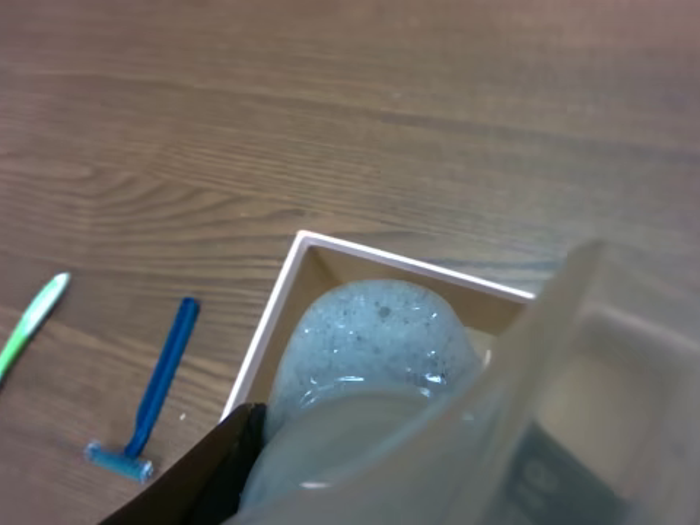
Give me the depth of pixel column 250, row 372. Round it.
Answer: Approximately 21cm
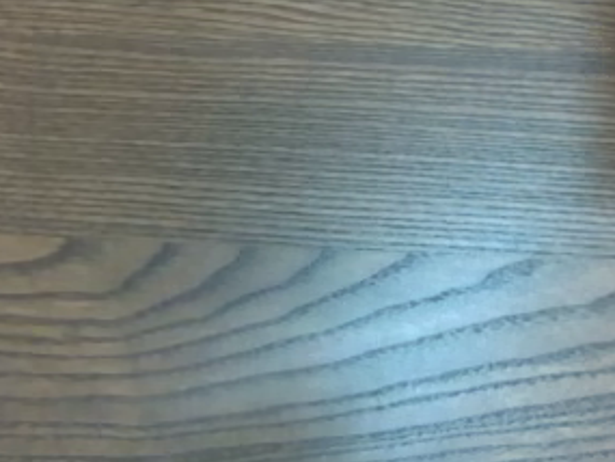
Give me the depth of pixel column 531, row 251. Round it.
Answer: Approximately 27cm
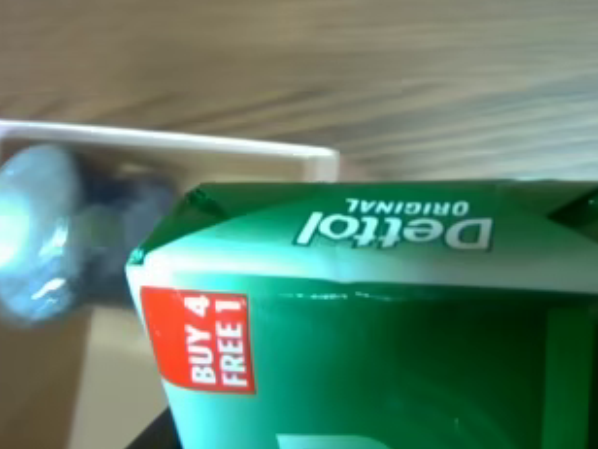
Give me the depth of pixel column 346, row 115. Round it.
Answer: Approximately 36cm
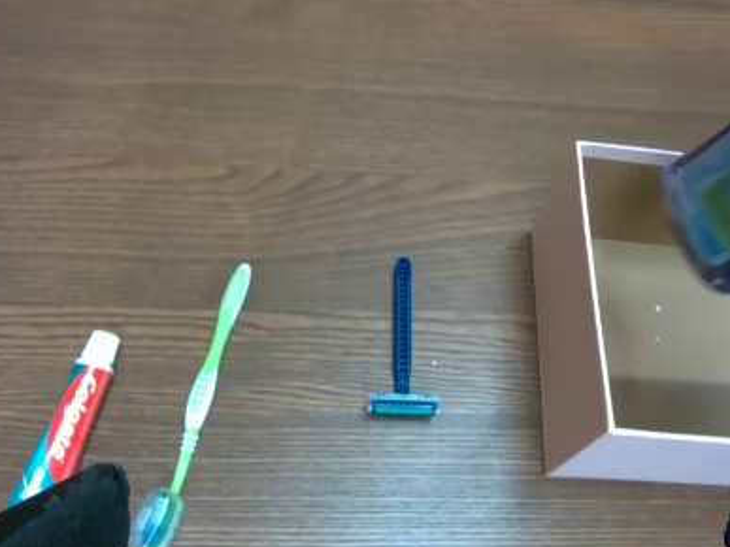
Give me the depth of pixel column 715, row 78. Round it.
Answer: Approximately 56cm
